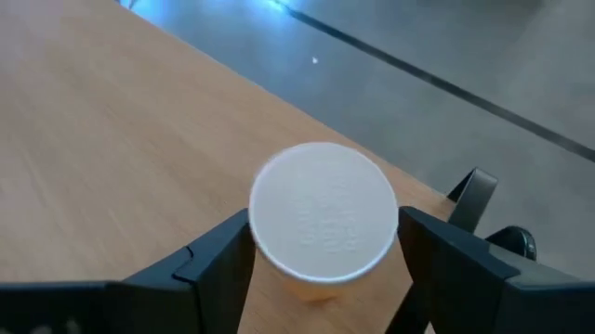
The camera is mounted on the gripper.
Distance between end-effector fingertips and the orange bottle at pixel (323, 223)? roughly 1.0 inches
